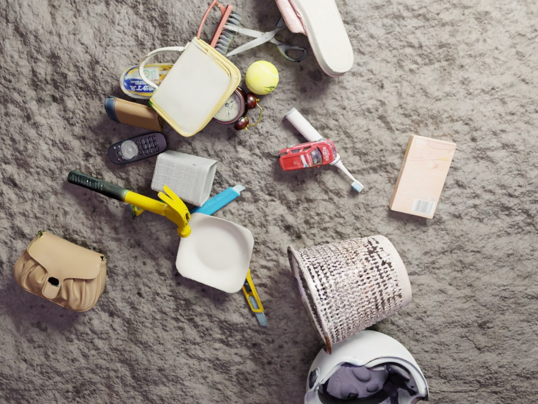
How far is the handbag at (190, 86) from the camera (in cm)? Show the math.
Edge pixels: (146, 54), (214, 115)
True size across the view ≈ 17.6 cm
Size in pixels = √((214 − 146)² + (115 − 54)²) = 91 px
Focal length ≈ 510 px
Distance from the camera = focal length × true size / size in pixels = 510 × 17.6 / 91 = 98.6 cm
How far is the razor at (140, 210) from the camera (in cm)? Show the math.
Edge pixels: (129, 207), (184, 204)
True size across the view ≈ 12.1 cm
Size in pixels = √((184 − 129)² + (207 − 204)²) = 55 px
Distance from the camera = focal length × true size / size in pixels = 510 × 12.1 / 55 = 112.2 cm
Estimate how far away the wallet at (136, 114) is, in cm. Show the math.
Edge pixels: (104, 106), (161, 122)
True size across the view ≈ 12.3 cm
Size in pixels = √((161 − 104)² + (122 − 106)²) = 59 px
Distance from the camera = focal length × true size / size in pixels = 510 × 12.3 / 59 = 106.3 cm
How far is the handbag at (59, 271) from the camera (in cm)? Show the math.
Edge pixels: (20, 255), (104, 290)
True size across the view ≈ 20.7 cm
Size in pixels = √((104 − 20)² + (290 − 255)²) = 91 px
Distance from the camera = focal length × true size / size in pixels = 510 × 20.7 / 91 = 116.0 cm
